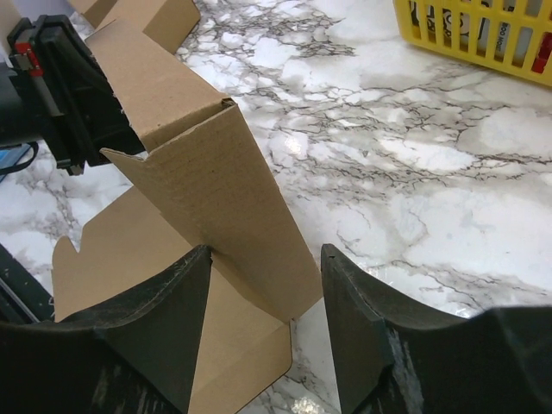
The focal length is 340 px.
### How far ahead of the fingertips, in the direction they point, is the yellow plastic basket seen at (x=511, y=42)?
approx. 16.8 cm

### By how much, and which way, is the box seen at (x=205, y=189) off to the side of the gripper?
left 2.0 cm

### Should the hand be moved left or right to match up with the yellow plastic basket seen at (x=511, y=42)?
right

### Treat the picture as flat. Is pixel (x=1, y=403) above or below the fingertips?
below

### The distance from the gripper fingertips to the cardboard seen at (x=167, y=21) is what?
approx. 40.0 cm

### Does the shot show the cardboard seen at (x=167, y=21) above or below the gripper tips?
above

